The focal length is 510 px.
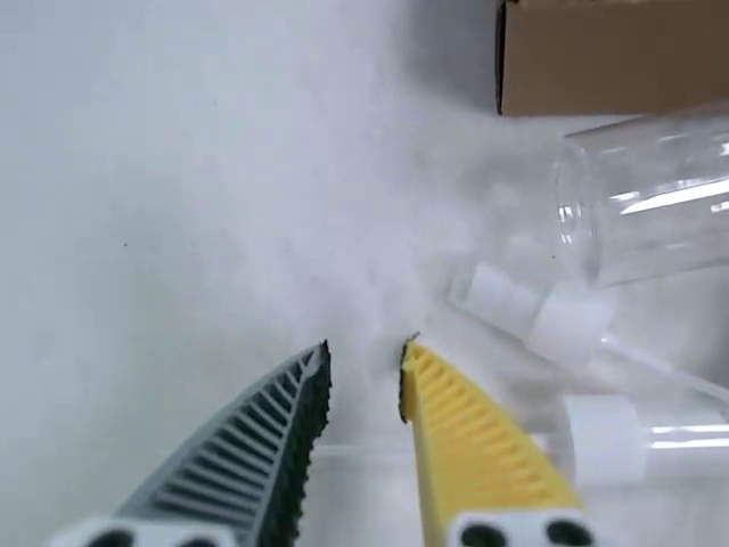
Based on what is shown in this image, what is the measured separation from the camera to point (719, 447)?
13.4 centimetres

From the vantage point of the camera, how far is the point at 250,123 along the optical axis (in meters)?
0.210

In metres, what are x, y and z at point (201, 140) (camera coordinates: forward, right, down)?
(0.213, -0.068, -0.056)

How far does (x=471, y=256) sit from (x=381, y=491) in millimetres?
78

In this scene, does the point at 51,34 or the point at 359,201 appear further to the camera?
the point at 51,34

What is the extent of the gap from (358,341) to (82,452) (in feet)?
0.348

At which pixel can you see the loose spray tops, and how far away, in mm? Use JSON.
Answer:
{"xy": [565, 324], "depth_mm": 153}

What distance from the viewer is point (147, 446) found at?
0.576 feet

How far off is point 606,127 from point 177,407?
17.2 cm

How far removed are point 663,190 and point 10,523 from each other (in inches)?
9.62

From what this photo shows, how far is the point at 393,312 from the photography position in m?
0.169

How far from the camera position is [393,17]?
208mm

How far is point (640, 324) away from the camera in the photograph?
150mm

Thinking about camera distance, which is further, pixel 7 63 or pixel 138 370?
pixel 7 63

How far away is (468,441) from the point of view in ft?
0.340

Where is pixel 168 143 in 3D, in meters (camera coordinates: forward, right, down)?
(0.218, -0.083, -0.056)

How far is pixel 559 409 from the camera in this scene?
0.476 feet
